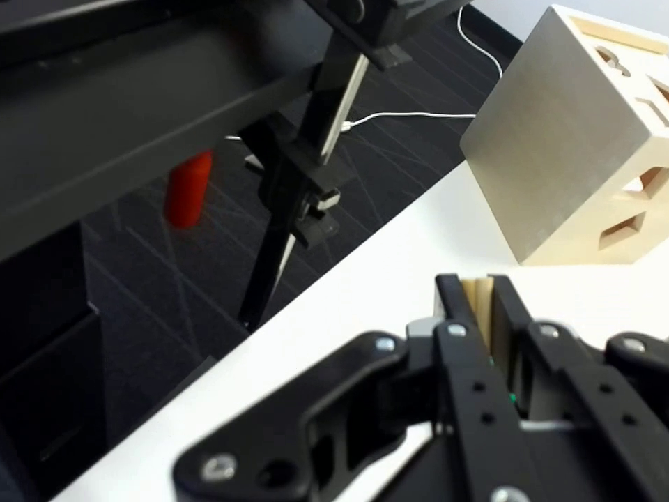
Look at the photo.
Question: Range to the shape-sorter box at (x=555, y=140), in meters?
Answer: 0.365 meters.

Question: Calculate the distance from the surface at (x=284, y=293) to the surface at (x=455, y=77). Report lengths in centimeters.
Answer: 146.2 centimeters.

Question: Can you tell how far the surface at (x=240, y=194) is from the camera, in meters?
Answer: 1.413 meters.

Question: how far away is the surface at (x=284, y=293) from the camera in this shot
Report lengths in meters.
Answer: 1.258 meters.

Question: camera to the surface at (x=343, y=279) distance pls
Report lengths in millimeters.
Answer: 337 millimeters.

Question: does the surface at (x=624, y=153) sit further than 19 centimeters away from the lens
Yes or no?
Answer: Yes.

